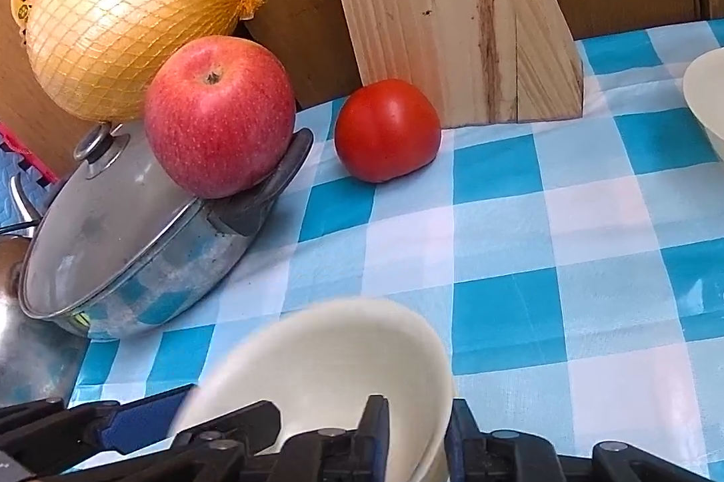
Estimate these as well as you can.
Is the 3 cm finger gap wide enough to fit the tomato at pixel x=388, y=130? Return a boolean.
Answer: False
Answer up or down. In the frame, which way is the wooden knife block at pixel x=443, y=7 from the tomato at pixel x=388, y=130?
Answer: Up
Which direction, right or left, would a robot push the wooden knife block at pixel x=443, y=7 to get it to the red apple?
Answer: Left
